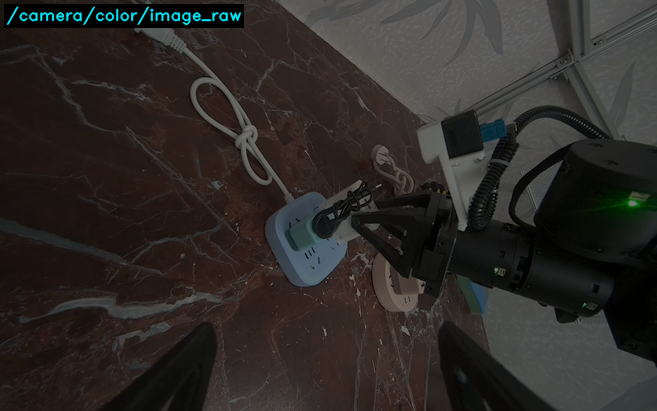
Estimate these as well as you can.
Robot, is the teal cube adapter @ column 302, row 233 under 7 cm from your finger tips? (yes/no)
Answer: No
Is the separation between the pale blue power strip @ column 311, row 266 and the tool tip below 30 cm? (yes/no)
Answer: Yes
